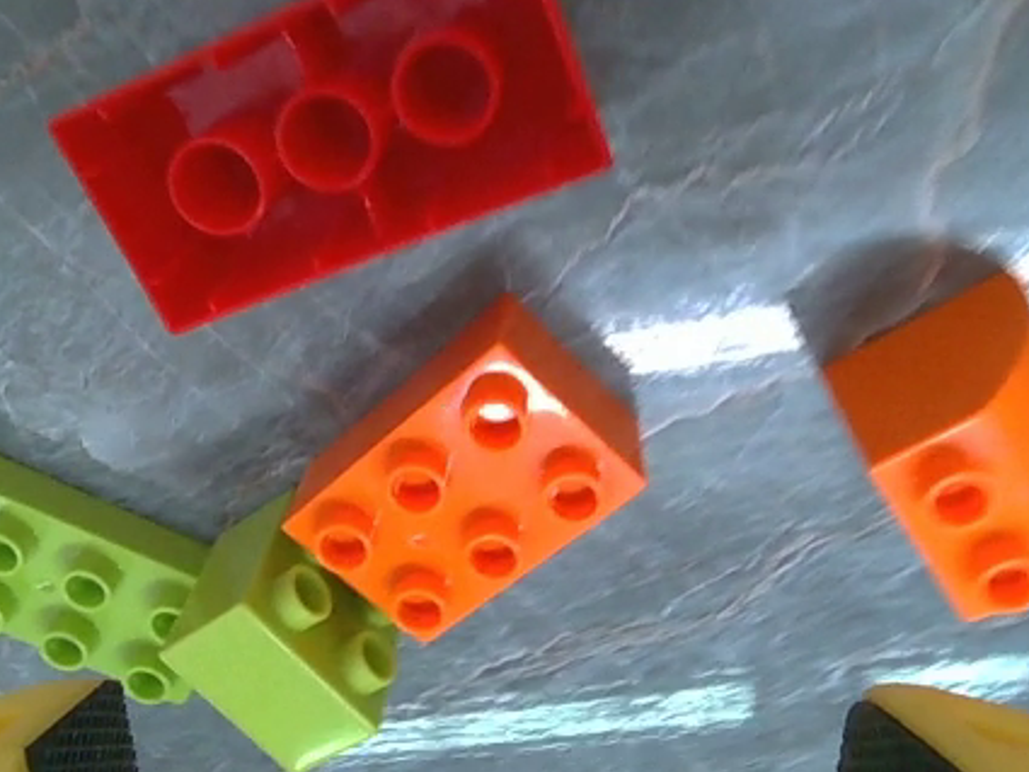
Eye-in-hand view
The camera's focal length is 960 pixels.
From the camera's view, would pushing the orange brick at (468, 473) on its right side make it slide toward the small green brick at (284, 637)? Yes
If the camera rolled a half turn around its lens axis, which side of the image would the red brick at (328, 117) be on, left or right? Right
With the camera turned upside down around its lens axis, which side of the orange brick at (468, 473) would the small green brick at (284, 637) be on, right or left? Right
